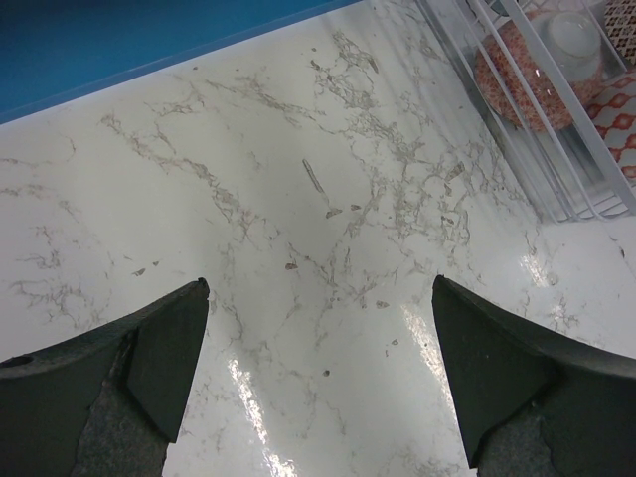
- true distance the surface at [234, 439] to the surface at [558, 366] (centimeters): 29.2
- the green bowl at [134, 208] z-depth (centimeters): not in frame
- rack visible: true
